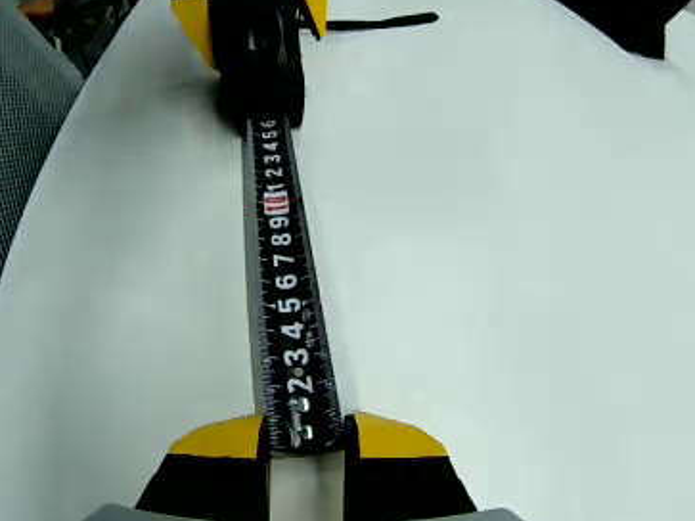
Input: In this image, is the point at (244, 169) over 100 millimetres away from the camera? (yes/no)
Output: yes
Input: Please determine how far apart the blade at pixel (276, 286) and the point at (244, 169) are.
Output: ~78 millimetres
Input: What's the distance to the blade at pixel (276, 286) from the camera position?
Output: ~149 millimetres
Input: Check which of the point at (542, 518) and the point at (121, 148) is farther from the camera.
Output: the point at (121, 148)
